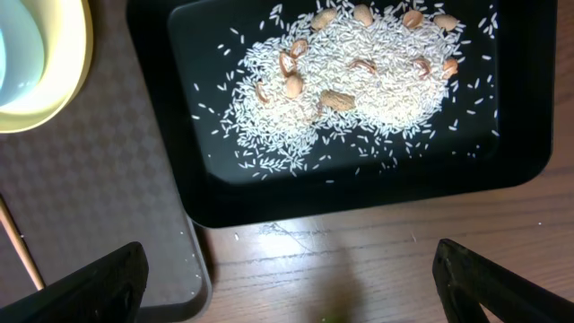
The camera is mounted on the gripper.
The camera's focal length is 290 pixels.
The forward distance from the fingertips along the approach axis to the black tray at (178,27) is eighteen centimetres.
In the gripper frame, the vertical correction needed to align with the black tray is seven centimetres up.
Laterally, the black tray lies away from the gripper tips by nine centimetres to the left.
